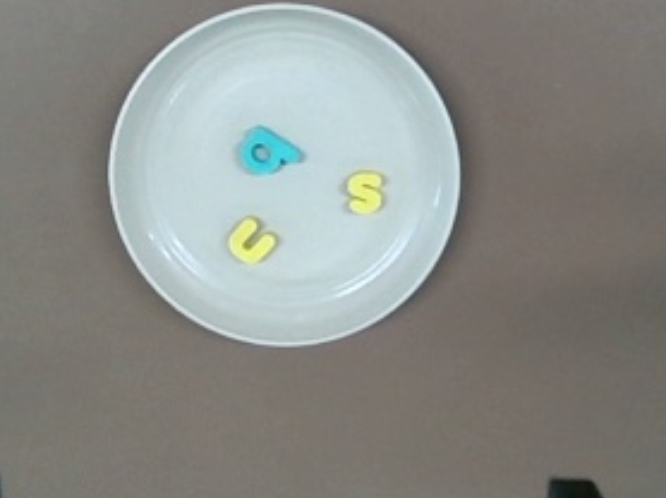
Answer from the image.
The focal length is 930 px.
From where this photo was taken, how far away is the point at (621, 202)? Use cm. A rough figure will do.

55

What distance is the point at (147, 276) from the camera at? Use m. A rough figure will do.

0.54

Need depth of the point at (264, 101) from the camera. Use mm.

531

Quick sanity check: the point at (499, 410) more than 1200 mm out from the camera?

No.

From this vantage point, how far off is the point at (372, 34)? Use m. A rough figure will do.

0.50

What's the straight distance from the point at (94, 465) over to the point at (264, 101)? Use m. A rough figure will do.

0.26

